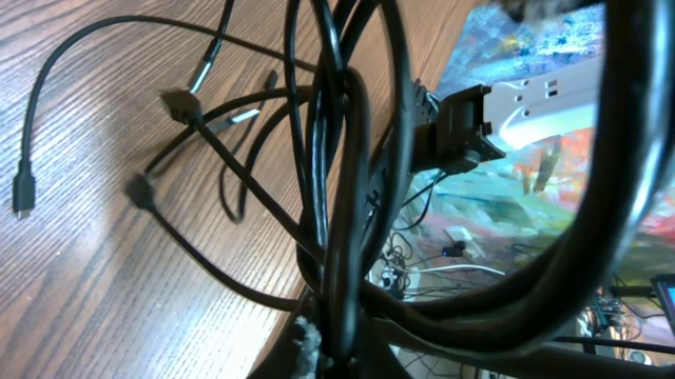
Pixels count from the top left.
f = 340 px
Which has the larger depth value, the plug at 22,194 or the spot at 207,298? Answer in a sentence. It would be the spot at 207,298.
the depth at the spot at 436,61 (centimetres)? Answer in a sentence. It's about 64.4cm away.
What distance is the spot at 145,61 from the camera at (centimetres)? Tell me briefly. Around 30.2cm.
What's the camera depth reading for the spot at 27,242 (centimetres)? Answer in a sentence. It's 23.7cm away.
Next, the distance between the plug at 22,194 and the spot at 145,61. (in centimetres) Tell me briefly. Just about 14.3cm.
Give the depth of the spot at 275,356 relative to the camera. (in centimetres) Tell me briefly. 6.1cm from the camera.
